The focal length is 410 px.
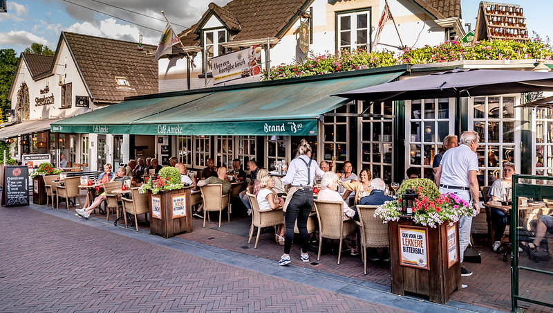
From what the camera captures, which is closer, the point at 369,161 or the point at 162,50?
the point at 369,161

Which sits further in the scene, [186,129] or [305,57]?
[305,57]

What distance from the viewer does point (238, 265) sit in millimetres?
6262

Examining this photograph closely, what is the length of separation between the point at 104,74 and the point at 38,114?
7863mm

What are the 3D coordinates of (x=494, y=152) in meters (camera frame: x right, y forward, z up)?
(4.28, 7.98, 0.07)

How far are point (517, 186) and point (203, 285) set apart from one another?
396 cm

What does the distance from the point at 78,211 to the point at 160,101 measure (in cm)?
500

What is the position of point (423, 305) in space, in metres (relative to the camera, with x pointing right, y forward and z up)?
(1.67, 4.63, -1.70)

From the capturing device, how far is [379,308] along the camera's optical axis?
15.1ft

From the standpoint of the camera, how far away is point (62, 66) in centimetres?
2169

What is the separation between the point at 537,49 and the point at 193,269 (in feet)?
25.0

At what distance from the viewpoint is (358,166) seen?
9477 millimetres

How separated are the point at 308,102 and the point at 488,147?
366 centimetres

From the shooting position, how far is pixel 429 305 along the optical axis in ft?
15.2

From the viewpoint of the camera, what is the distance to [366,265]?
5.93 metres

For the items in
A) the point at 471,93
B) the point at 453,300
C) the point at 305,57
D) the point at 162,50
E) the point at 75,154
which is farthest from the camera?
the point at 75,154

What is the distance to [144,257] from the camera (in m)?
6.82

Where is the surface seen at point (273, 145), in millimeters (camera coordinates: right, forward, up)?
(-88, 11516, 323)

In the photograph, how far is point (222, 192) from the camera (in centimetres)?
918

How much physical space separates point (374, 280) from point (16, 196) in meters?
11.5

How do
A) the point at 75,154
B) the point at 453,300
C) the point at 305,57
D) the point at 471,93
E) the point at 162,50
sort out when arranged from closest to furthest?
1. the point at 453,300
2. the point at 471,93
3. the point at 305,57
4. the point at 162,50
5. the point at 75,154

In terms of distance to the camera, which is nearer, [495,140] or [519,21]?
[495,140]

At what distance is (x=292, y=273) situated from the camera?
5871 mm
